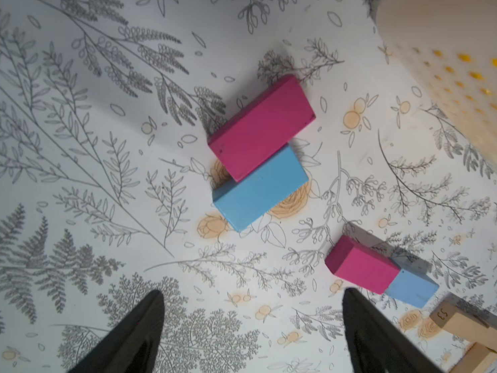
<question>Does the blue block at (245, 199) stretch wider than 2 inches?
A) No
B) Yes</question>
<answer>A)</answer>
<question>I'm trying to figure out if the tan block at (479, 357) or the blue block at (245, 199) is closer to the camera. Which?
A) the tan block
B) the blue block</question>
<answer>B)</answer>
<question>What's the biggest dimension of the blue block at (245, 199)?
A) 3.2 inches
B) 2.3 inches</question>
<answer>B)</answer>
